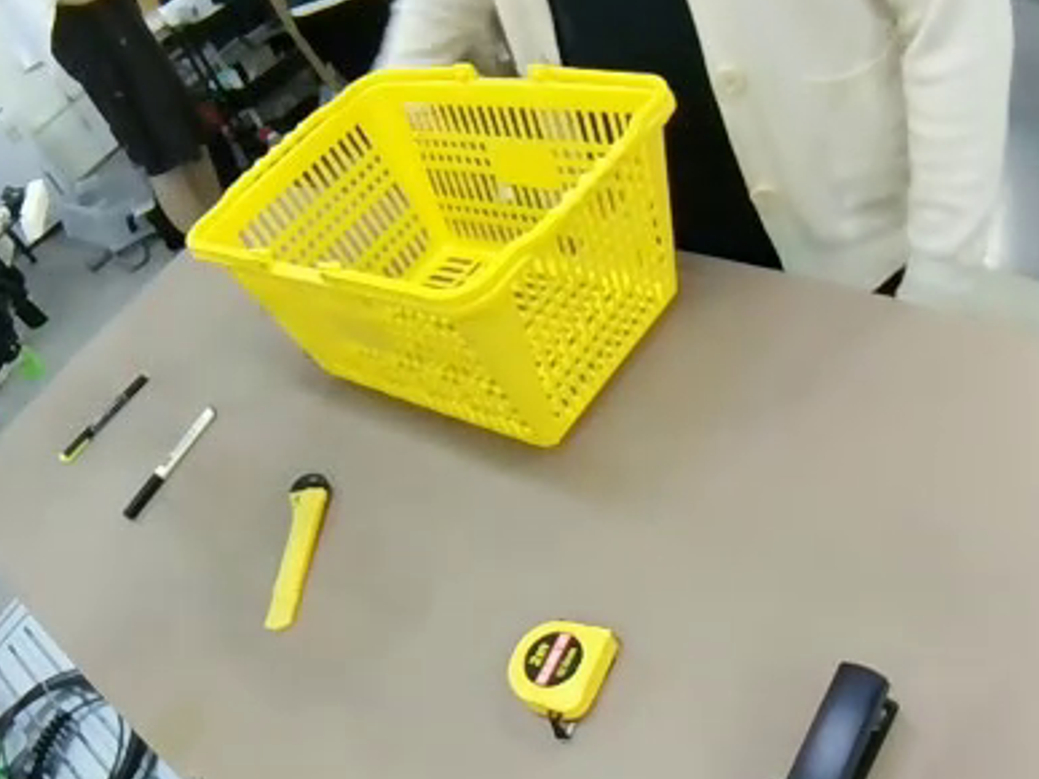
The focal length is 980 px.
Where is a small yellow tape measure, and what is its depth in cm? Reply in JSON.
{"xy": [561, 662], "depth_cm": 58.4}
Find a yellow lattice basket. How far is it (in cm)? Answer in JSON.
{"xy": [453, 234], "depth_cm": 91.2}
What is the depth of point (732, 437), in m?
0.672
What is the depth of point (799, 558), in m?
0.593
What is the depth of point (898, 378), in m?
0.625
